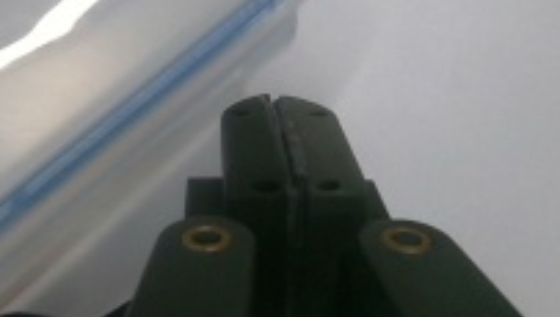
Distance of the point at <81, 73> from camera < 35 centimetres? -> Yes
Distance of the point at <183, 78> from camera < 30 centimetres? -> Yes
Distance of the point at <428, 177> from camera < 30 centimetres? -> Yes
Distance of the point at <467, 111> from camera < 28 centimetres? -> Yes
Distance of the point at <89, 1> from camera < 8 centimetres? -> No
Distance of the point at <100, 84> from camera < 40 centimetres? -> Yes
